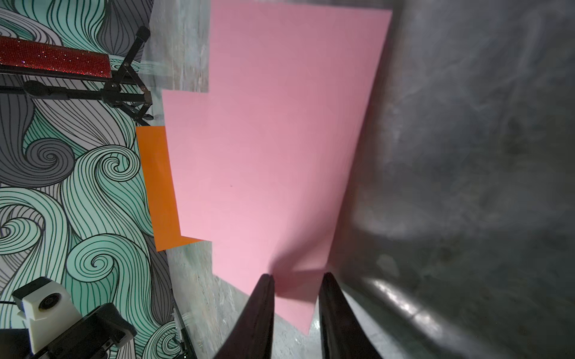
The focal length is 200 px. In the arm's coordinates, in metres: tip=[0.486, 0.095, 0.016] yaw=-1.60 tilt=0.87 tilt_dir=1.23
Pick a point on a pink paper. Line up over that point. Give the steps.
Pink paper: at (262, 138)
Spot straight below the gripper: (306, 283)
Error right in the image ≈ -0.021 m
Error up in the image ≈ 0.065 m
Image right, in the arm's axes = (cos(yaw), sin(yaw)) = (cos(-1.60), sin(-1.60)) = (-0.029, -1.000)
Image up, in the arm's axes = (-sin(yaw), cos(yaw)) = (1.000, -0.029)
Move = error right × image right + error up × image up = -0.021 × (-0.029, -1.000) + 0.065 × (1.000, -0.029) = (0.066, 0.019) m
Target = tip + move = (0.486, 0.095) + (0.066, 0.019) = (0.552, 0.114) m
Length of the move = √(0.066² + 0.019²) = 0.069 m
Lined up before the move (within 0.02 m)? 0.069 ≥ 0.02, so no
